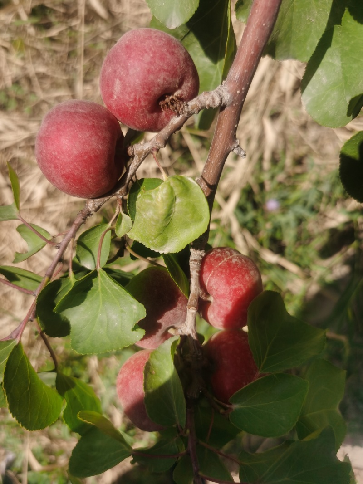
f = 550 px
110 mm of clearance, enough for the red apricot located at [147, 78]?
yes

